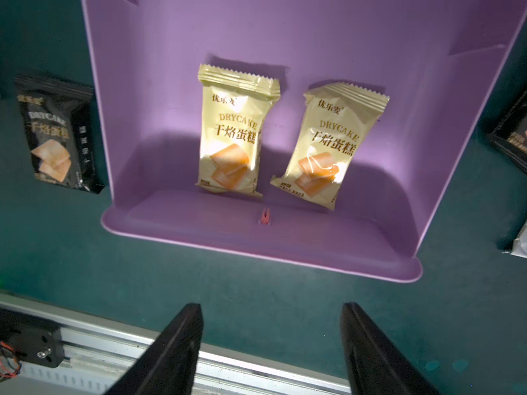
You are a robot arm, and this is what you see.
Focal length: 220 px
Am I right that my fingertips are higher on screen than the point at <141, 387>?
Yes

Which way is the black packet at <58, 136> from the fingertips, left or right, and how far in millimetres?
Left by 162 mm

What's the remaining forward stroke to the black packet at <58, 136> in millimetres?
110 mm

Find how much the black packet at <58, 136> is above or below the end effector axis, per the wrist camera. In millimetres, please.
Up by 48 mm

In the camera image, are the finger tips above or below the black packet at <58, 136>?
Below

